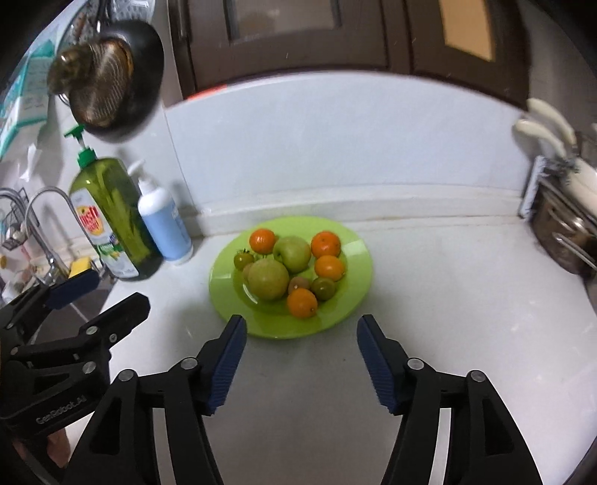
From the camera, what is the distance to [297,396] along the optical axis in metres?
0.198

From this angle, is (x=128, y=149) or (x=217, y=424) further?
(x=128, y=149)

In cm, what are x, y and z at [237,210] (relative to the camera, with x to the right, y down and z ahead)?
(-11.2, -8.0, 39.0)

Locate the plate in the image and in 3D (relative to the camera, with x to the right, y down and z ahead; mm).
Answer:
(354, 294), at (62, 45, 263)

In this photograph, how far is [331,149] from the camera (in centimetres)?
32.8

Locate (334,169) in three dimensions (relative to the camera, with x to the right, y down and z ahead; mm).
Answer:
(54, -141, 353)

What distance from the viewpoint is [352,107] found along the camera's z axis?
281mm

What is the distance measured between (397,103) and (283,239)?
0.270 m

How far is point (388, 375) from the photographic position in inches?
2.81

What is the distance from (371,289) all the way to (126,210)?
1.264 feet

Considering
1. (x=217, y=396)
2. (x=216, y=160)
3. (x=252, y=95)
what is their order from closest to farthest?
(x=217, y=396) < (x=252, y=95) < (x=216, y=160)

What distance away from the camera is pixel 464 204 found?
366mm

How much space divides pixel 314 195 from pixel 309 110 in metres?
0.145

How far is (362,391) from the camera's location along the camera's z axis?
19.5 cm

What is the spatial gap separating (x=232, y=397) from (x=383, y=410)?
0.502 ft

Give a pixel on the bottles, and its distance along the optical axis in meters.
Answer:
(112, 216), 0.258 meters

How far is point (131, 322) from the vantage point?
0.105 m

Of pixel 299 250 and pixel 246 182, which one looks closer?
pixel 299 250

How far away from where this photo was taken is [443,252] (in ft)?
1.049
